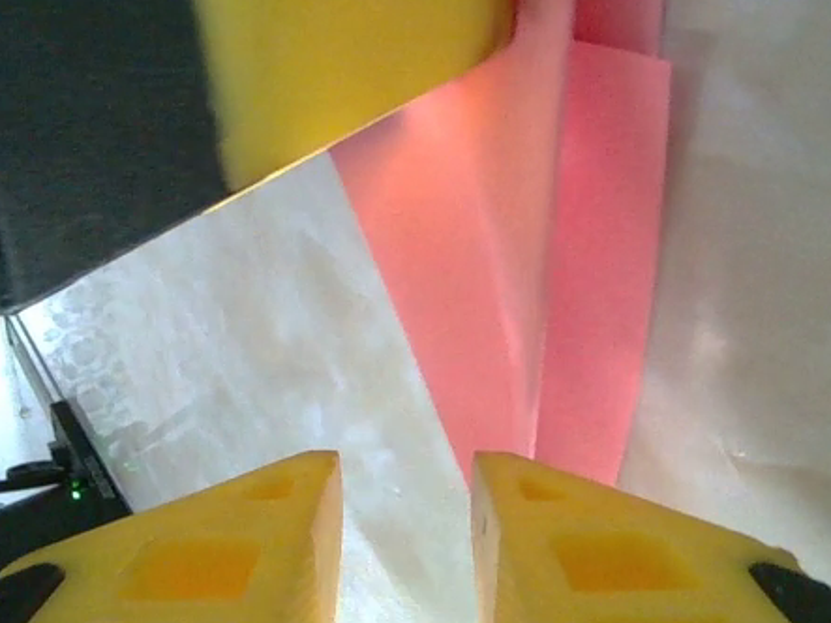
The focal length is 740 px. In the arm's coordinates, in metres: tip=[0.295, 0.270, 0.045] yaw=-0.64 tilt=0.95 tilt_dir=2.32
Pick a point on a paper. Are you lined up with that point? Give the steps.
Paper: pixel (554, 126)
Where the gripper would land if lowered vertically: (594, 395)
Error right in the image ≈ -0.010 m
Error up in the image ≈ 0.040 m
Image right, in the arm's axes = (cos(yaw), sin(yaw)) = (cos(-0.64), sin(-0.64)) = (0.802, -0.597)
Image up, in the arm's axes = (-sin(yaw), cos(yaw)) = (0.597, 0.802)
Move = error right × image right + error up × image up = -0.010 × (0.802, -0.597) + 0.040 × (0.597, 0.802) = (0.016, 0.038) m
New position = tip + move = (0.295, 0.270) + (0.016, 0.038) = (0.311, 0.308) m
Length of the move = √(0.016² + 0.038²) = 0.041 m
Lined up (within 0.02 m)? 0.041 ≥ 0.02, so no
